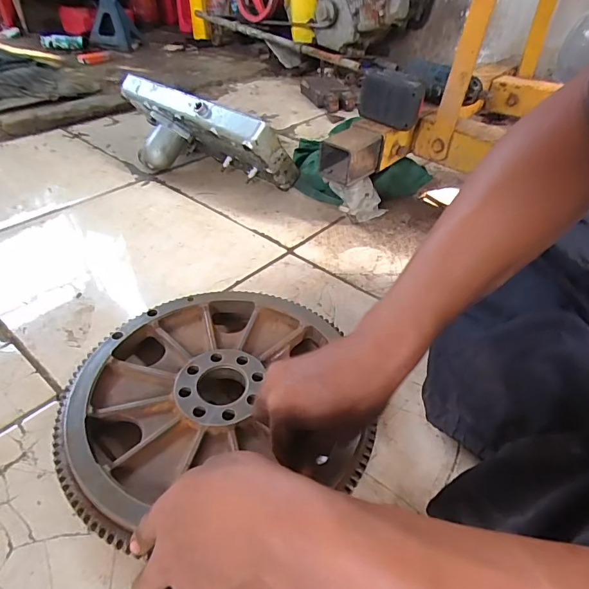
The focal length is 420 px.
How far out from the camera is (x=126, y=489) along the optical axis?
1.173 ft

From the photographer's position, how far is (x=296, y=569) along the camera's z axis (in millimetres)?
195

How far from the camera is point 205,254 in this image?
2.285 feet

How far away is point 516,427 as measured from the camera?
0.375m

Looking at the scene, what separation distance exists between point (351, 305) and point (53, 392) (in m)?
0.399

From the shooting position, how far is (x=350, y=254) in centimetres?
72.9

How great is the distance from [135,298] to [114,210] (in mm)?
252

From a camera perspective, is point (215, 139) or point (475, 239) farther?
point (215, 139)

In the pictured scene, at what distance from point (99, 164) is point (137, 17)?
123.0 centimetres

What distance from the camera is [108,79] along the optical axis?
1.332 m

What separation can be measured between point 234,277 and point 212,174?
0.353 metres

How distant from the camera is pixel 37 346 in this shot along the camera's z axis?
528mm

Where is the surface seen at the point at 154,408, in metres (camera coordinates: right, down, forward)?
(-0.143, 0.116, 0.426)

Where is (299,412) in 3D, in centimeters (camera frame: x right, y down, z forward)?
(0.4, 8.9, 31.6)

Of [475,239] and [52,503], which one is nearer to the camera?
[475,239]

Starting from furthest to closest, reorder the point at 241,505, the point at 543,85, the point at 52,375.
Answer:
the point at 543,85
the point at 52,375
the point at 241,505

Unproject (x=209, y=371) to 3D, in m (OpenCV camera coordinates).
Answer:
(-0.094, 0.085, 0.460)

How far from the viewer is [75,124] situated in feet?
3.465

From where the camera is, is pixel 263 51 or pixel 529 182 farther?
pixel 263 51

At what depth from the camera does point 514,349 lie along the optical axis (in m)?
0.391

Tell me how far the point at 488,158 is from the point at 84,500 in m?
0.432

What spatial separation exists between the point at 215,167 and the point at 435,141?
46.7cm

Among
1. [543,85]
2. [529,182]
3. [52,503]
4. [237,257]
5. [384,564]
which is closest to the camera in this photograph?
[384,564]
